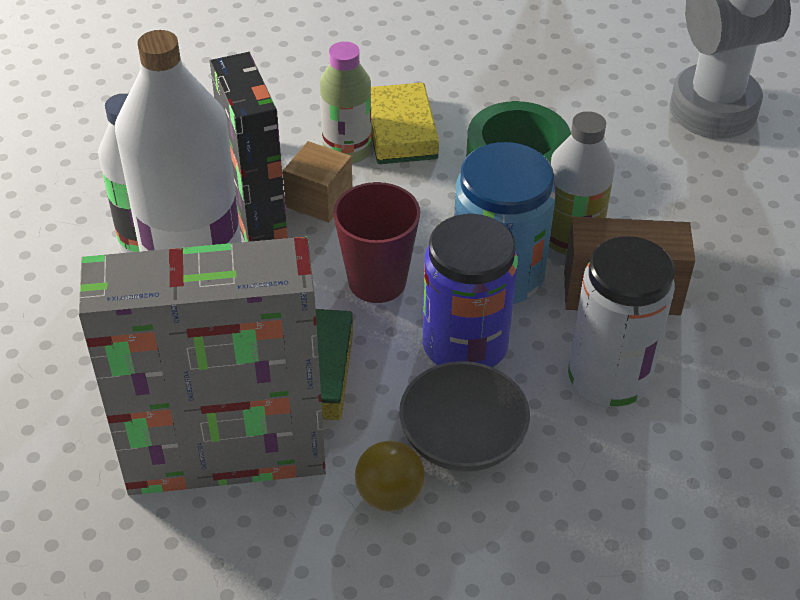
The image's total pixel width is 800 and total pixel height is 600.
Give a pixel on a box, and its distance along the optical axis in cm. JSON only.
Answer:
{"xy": [252, 146], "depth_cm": 113.2}

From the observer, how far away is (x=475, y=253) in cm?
104.9

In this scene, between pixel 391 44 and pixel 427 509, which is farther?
pixel 391 44

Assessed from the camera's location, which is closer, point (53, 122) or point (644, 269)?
point (644, 269)

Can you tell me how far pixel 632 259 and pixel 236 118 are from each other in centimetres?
36.2

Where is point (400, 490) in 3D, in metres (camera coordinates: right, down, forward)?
(0.000, 0.150, 1.000)

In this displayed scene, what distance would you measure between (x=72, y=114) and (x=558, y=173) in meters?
0.551

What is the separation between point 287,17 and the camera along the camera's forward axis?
1.492m

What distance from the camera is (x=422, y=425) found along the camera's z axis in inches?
42.74

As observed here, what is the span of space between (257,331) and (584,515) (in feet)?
1.050

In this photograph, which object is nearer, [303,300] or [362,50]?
[303,300]

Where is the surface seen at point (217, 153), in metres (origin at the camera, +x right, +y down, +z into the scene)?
(-0.144, -0.115, 0.998)

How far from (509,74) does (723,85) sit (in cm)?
24.0

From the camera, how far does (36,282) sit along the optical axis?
3.951 feet

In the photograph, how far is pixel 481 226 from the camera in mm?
1070

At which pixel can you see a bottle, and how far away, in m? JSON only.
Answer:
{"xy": [580, 179], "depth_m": 1.142}

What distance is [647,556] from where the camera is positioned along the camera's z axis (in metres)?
1.010

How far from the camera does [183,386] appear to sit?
949mm

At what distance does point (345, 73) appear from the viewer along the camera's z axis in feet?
4.091
